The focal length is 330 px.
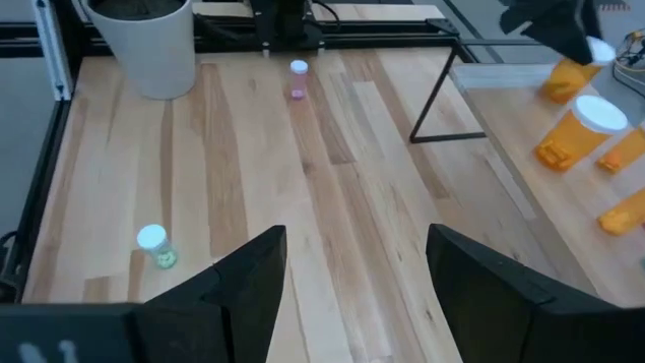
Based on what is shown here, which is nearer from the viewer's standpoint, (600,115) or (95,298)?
(600,115)

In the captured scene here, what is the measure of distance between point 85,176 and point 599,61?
62.7cm

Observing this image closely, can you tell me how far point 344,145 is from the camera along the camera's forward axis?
0.516m

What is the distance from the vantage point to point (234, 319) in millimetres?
62

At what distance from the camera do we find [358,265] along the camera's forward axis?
403 millimetres

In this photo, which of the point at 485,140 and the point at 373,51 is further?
the point at 373,51

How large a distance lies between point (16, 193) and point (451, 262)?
0.510 meters

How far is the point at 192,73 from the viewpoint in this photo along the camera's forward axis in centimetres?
52.8

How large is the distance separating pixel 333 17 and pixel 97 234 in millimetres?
594

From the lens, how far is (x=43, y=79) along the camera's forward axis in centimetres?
51.1

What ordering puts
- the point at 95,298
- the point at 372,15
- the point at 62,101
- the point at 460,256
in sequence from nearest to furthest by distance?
the point at 460,256, the point at 95,298, the point at 62,101, the point at 372,15

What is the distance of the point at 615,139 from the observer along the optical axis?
1.243ft

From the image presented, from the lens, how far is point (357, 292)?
1.258 ft

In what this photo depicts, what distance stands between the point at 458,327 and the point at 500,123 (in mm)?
344

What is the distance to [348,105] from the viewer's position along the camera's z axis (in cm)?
57.3

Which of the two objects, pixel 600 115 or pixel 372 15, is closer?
pixel 600 115

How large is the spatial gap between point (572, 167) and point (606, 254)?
0.326ft

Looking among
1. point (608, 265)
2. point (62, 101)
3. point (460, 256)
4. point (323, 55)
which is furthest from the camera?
point (323, 55)

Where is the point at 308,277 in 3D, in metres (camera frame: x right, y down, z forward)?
(-0.017, 0.112, 0.388)

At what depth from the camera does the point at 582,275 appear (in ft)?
0.901

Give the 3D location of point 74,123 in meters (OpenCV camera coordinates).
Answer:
(-0.356, -0.083, 0.474)

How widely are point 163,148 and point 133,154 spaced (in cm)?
3.8

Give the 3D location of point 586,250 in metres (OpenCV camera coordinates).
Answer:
(0.232, 0.061, 0.284)
